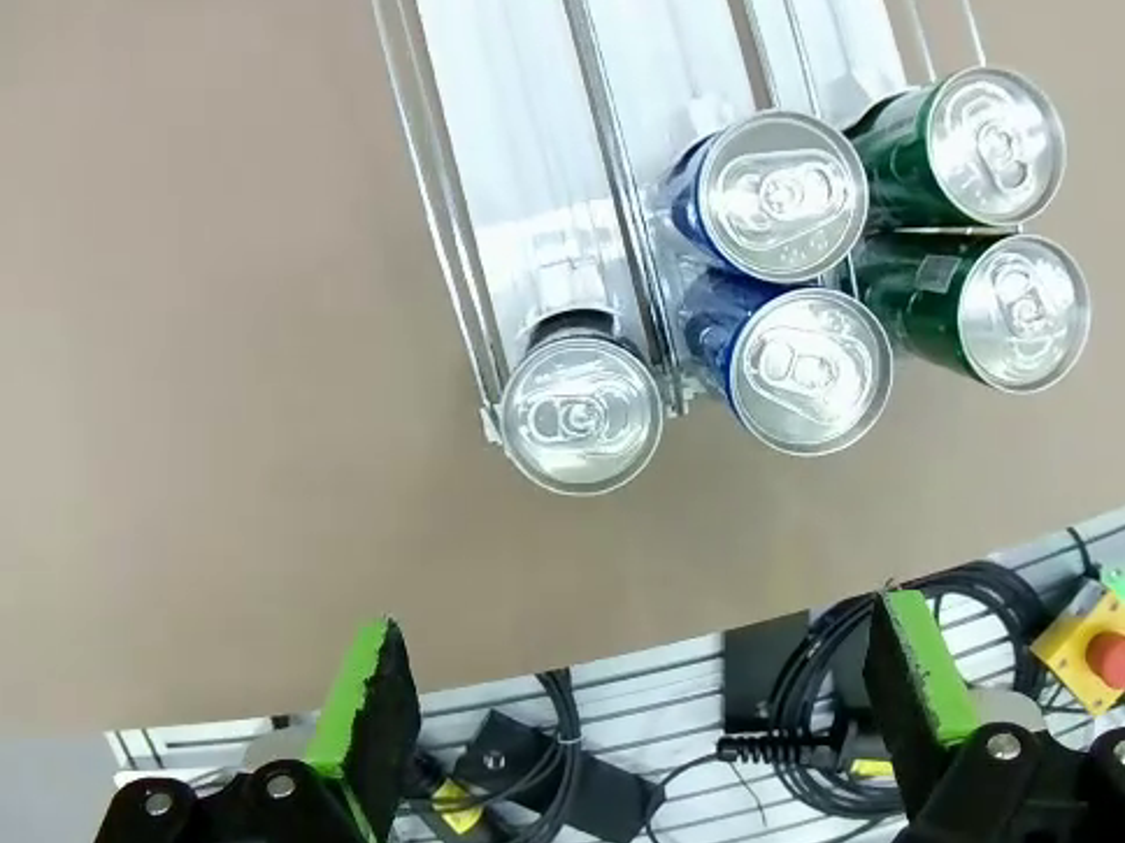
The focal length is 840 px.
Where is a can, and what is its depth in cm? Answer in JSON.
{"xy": [796, 361], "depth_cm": 24.6}
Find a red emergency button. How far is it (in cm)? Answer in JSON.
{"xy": [1116, 658], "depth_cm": 47.1}
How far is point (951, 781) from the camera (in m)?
0.087
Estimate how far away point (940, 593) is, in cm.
56.7
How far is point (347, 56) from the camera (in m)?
0.363
